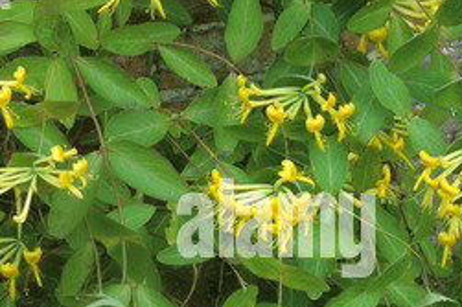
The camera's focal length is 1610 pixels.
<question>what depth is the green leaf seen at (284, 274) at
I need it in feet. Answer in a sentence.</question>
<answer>It's about 5.0 feet away.</answer>
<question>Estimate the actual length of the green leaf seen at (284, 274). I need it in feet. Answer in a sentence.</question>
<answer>It's about 0.3 feet long.</answer>
